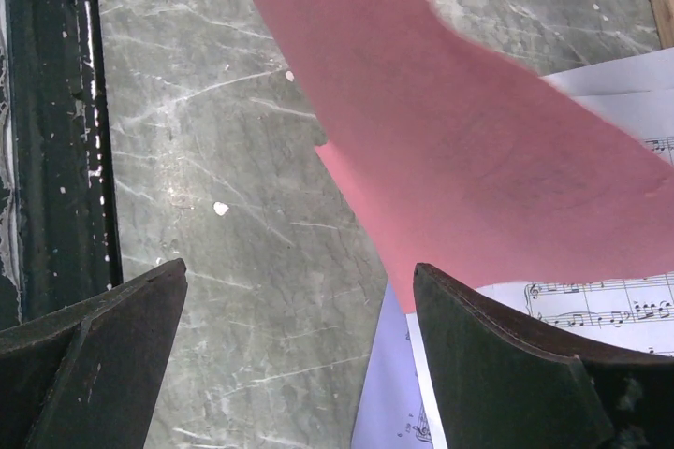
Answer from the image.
Which direction, right or left, should a viewer glance to move from the white page at <648, 72> over to the red page at <499, 187> in this picture?
a: left
b: right
a: left
Which way should a virtual pan shift the view, right or left, so that the white page at <648, 72> drifts toward the edge?
a: left
b: right
a: left
If the image is split into two equal columns numbered 0 and 1 from the left, which holds the red page at <499, 187>, column 1 or column 0?
a: column 1
b: column 0
a: column 1
